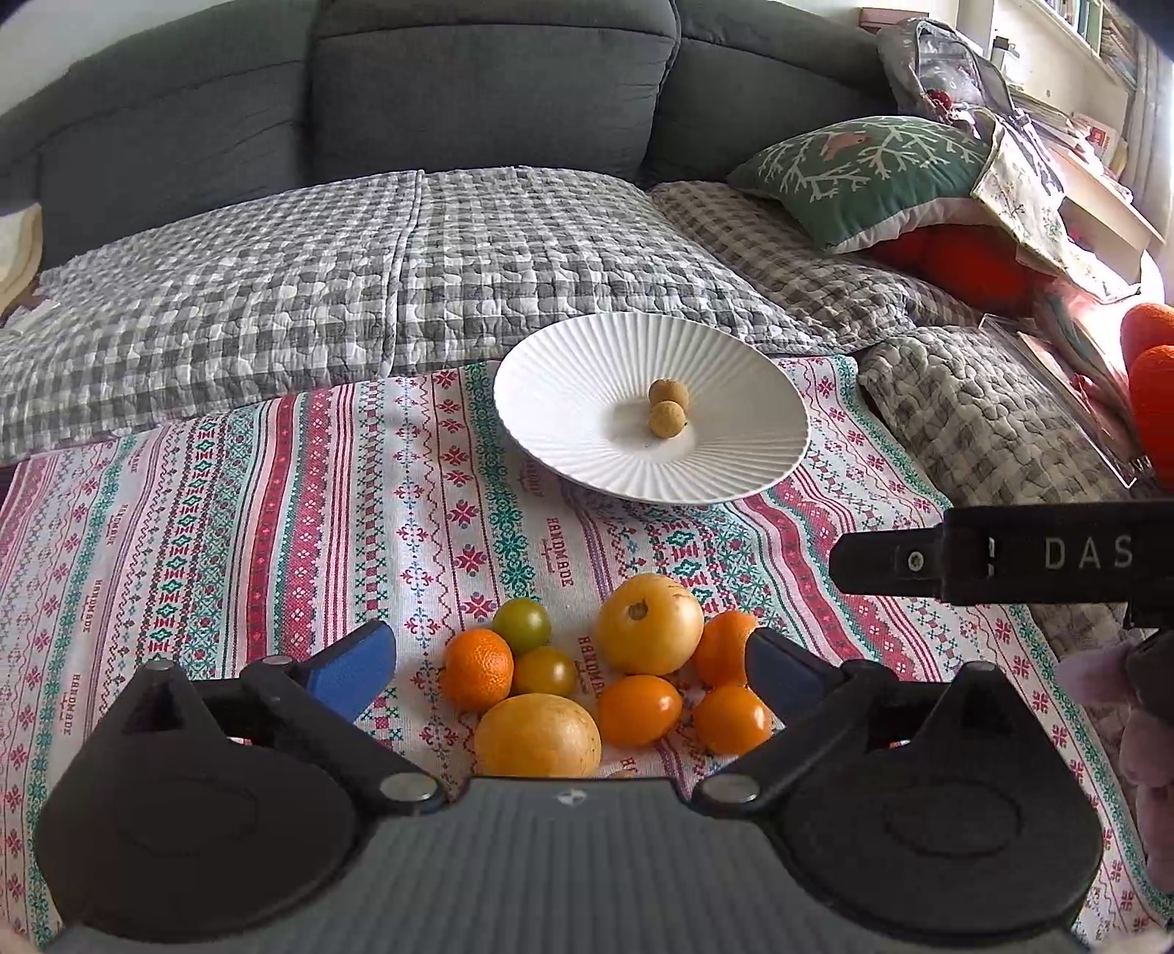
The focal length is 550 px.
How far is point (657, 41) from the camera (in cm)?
63.8
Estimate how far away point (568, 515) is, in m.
0.310
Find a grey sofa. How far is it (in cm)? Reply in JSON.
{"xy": [478, 89], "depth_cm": 64.5}
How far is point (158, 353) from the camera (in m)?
0.352
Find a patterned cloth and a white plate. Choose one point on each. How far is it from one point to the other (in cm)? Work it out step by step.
Patterned cloth: at (309, 514), depth ≈ 31.2 cm
White plate: at (588, 456), depth ≈ 33.5 cm
Offset in the image plane ≈ 17.6 cm
Depth offset = 33.5 - 31.2 = 2.3 cm
Straight-line distance = √(offset in the image plane² + depth offset²) = √(17.6² + 2.3²) = 17.7 cm
